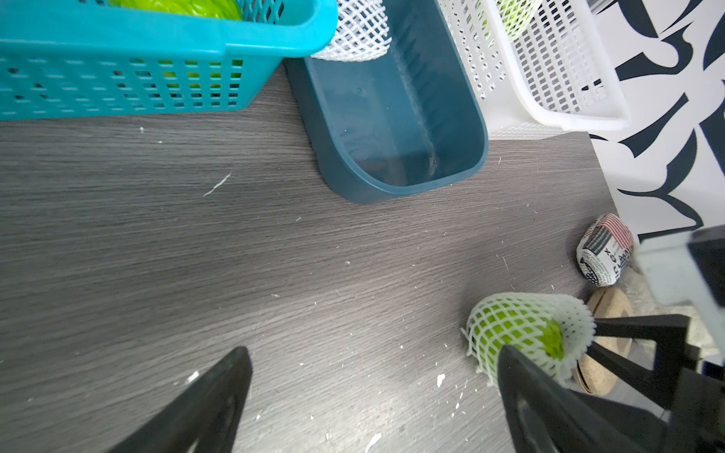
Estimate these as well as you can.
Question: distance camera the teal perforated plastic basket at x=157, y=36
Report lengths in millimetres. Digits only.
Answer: 91

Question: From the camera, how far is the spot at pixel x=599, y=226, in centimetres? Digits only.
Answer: 40.3

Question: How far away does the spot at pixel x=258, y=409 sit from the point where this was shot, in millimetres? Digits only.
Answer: 163

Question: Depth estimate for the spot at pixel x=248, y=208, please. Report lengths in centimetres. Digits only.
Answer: 19.0

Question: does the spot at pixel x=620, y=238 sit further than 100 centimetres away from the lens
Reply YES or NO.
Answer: NO.

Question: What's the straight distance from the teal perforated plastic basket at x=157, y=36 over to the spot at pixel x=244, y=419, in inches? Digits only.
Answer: 7.6

